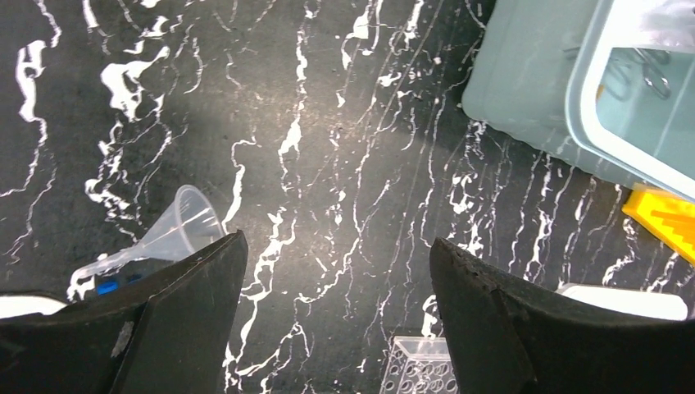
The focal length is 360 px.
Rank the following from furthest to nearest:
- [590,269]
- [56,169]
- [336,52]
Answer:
[590,269] → [336,52] → [56,169]

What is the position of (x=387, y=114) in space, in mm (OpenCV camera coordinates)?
(42, -78, 320)

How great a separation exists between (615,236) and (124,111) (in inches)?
22.86

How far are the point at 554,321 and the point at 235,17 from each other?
0.28m

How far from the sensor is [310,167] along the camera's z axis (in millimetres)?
306

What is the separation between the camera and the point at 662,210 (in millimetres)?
463

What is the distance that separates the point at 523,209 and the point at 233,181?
0.32 metres

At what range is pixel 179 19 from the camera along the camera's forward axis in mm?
250

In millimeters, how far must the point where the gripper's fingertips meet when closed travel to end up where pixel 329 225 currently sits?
174

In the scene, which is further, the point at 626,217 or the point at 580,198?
the point at 626,217

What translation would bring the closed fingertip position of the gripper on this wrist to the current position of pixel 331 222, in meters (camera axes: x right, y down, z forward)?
(-0.006, 0.002, 0.174)

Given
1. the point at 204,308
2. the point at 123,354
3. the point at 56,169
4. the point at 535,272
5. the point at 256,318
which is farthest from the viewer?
the point at 535,272

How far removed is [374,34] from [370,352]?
0.31 meters

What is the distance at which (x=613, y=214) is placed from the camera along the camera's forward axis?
1.510ft

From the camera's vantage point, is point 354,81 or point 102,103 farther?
point 354,81

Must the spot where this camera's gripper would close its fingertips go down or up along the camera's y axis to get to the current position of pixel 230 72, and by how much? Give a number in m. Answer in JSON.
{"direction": "up", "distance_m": 0.115}

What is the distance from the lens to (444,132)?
1.132ft

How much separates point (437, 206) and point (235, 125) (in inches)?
8.23

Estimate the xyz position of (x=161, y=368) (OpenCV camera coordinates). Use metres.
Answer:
(-0.042, 0.039, 0.081)

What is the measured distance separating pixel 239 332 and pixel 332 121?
203 millimetres

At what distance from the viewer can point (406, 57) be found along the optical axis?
31.6 cm

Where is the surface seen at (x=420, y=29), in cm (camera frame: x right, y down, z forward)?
(7.1, -15.2, 31.5)

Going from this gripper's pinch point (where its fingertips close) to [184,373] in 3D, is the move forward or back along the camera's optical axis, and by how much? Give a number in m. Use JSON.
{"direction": "back", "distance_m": 0.056}

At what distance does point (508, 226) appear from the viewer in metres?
0.40

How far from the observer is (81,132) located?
0.24 meters

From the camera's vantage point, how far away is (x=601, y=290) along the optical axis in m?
0.47

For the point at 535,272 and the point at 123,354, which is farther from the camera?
the point at 535,272
